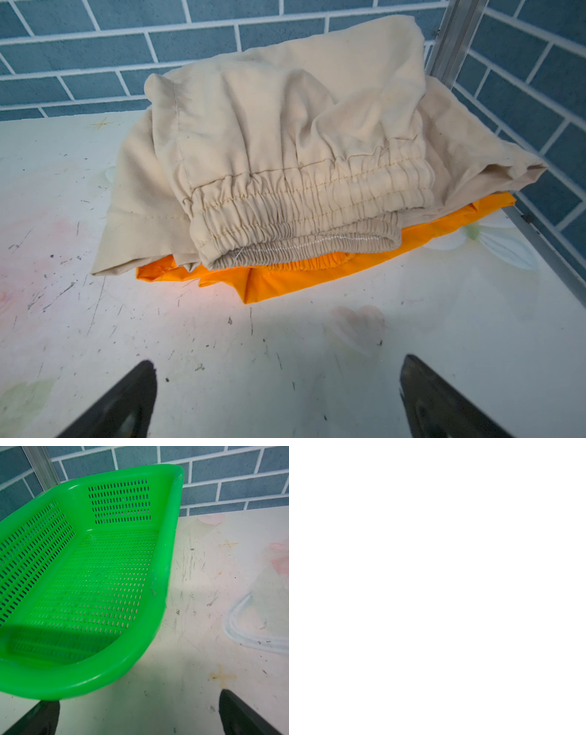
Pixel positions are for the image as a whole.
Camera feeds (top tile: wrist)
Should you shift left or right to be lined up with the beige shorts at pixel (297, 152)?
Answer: right
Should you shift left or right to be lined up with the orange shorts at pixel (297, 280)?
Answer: right
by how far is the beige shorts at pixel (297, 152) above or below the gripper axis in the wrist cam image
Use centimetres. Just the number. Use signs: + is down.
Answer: -5.5
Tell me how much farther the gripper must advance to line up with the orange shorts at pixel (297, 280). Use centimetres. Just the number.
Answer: 9.0
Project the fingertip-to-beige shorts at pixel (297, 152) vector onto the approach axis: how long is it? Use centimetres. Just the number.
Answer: 10.7
